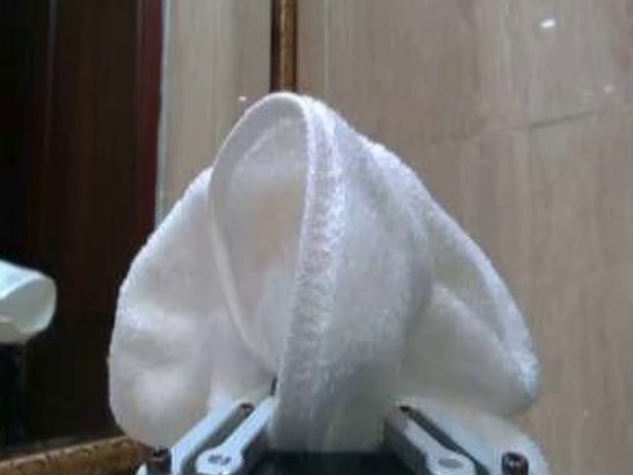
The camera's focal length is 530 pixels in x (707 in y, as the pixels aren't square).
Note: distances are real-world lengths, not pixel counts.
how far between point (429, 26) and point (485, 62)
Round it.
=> 3 in
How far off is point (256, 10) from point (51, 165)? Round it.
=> 29 in
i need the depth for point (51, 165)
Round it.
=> 51 in
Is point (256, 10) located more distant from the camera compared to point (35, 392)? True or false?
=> False
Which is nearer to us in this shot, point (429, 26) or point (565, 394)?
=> Point (565, 394)
